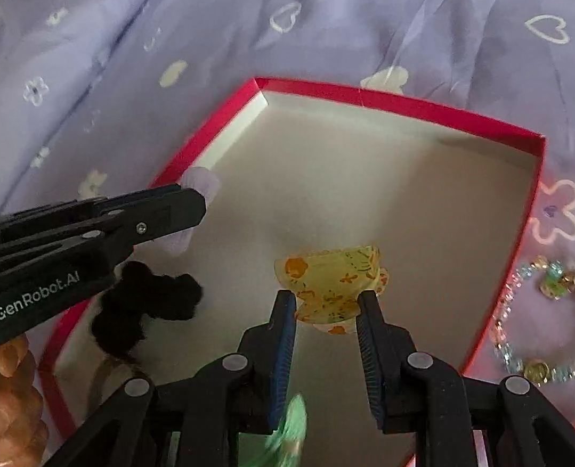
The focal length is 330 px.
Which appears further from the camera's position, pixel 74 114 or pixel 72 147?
pixel 74 114

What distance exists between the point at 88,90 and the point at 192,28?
0.24 m

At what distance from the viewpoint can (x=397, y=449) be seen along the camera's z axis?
107 mm

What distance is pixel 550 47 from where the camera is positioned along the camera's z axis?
14.4 centimetres

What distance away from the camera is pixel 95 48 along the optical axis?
0.41 meters

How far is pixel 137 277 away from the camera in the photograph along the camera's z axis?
0.16 metres

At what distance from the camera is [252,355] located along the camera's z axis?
87mm

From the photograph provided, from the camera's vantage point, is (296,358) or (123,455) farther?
(296,358)

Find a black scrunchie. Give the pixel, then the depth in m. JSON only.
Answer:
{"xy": [144, 302], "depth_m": 0.157}

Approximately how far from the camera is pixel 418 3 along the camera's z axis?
21.2 centimetres

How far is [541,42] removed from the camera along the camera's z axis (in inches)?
5.85

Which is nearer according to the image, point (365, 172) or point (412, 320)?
point (412, 320)

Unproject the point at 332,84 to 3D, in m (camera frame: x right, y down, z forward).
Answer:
(0.028, -0.095, 0.194)

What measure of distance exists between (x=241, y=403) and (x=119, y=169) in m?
0.28

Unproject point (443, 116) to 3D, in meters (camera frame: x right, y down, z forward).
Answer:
(0.084, -0.064, 0.156)

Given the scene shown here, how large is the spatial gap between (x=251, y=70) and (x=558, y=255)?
0.911 feet

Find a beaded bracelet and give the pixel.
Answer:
(556, 324)

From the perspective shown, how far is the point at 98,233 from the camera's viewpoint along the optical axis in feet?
0.34

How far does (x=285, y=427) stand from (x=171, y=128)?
264 millimetres

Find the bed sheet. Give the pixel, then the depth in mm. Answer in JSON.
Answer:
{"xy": [422, 9], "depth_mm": 210}
